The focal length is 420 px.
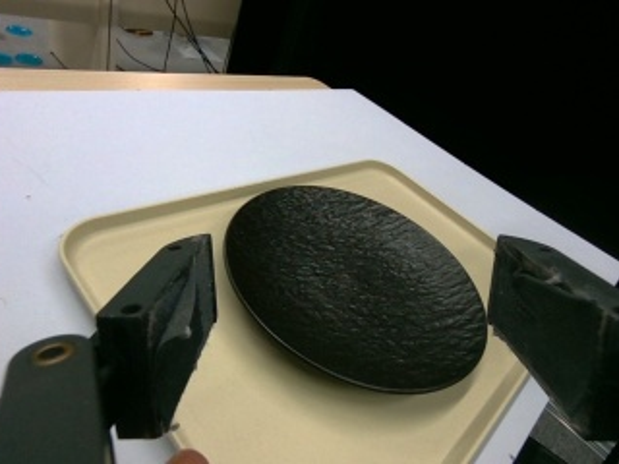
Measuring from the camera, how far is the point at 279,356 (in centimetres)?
26.6

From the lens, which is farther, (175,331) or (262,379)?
(262,379)

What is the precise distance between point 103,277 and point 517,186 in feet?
3.402

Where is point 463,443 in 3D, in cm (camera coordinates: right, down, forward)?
(9.5, 13.1, 25.6)

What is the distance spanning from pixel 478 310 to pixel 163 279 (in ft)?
1.003

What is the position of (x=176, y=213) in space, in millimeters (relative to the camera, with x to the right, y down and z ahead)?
(-106, -15, 340)

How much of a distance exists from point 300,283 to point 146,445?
140 mm

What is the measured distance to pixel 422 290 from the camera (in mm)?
337

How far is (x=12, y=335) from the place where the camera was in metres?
0.224

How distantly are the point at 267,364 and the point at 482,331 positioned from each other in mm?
162

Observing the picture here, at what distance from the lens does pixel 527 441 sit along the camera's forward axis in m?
0.286

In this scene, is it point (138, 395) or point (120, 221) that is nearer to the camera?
point (138, 395)

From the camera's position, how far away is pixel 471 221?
511 mm

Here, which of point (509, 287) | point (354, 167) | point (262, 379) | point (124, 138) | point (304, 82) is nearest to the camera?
point (509, 287)

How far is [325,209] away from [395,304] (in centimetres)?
10.8

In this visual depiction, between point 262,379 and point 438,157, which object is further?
point 438,157

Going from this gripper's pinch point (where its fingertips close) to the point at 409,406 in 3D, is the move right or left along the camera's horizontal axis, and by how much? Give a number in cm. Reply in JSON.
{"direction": "right", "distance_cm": 5.2}

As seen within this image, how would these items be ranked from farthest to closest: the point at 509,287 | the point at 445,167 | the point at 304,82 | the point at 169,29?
the point at 169,29 > the point at 304,82 > the point at 445,167 > the point at 509,287

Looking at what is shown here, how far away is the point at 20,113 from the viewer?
37.9cm

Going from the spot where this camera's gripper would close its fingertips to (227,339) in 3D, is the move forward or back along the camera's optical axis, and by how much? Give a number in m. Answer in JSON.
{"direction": "forward", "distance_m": 0.151}

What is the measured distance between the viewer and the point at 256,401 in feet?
0.780

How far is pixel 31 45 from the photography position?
206.3 centimetres

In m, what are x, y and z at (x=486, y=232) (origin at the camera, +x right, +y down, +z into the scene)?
(0.195, 0.001, 0.458)

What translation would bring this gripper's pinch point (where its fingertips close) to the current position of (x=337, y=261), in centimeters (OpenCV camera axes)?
(1.0, 1.6, 22.2)

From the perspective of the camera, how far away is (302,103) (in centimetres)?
63.7

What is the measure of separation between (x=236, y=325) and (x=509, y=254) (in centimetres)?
21.2

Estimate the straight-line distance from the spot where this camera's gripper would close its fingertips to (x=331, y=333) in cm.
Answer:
16.9
